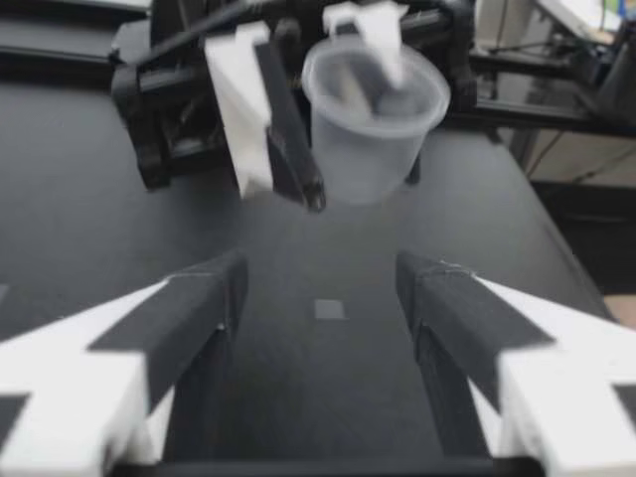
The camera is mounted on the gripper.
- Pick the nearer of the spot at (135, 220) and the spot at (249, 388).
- The spot at (249, 388).
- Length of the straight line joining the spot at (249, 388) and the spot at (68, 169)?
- 26.3cm.
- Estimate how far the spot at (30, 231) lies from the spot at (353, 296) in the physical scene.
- 23.1cm.
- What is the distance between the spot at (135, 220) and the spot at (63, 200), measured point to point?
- 5.9cm.
